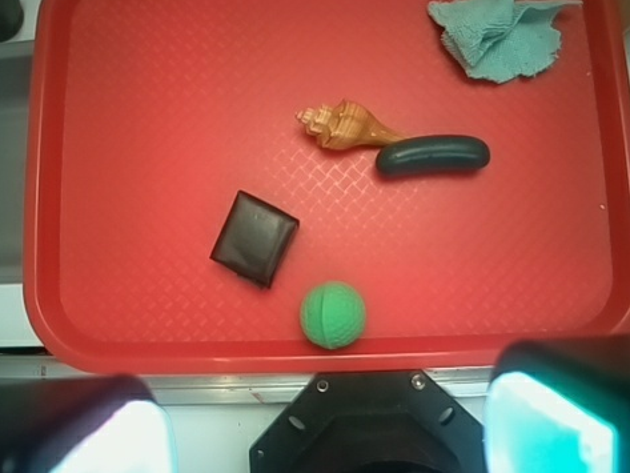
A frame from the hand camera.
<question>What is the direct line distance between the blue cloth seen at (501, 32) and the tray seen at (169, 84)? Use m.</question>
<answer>0.230 m.</answer>
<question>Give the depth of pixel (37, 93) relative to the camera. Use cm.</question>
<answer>30.1 cm.</answer>
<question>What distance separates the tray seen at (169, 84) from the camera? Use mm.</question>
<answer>311 mm.</answer>
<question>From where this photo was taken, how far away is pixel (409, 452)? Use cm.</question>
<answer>21.1 cm.</answer>
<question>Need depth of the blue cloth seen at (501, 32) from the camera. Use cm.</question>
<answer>28.5 cm.</answer>
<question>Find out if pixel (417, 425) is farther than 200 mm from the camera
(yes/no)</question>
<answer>Yes.</answer>
